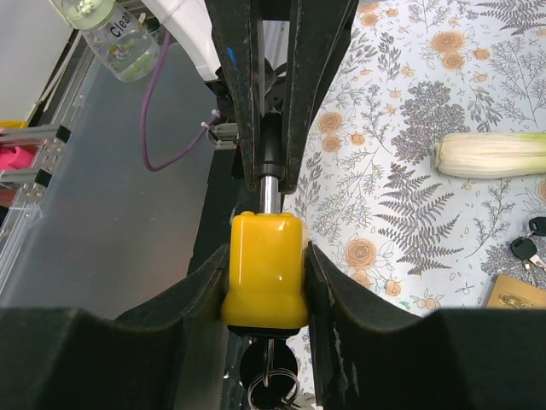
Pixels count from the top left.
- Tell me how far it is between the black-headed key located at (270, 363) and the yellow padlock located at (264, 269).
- I get 3.7 centimeters.
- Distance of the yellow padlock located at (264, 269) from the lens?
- I'd estimate 10.2 centimeters.
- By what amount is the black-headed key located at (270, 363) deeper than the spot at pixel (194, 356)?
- Roughly 4.0 centimeters farther from the camera.
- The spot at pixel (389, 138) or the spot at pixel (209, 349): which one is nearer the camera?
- The spot at pixel (209, 349) sits closer.
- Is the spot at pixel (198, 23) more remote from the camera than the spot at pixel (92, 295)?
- No
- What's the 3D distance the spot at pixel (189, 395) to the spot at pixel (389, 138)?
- Roughly 47.0 centimeters.
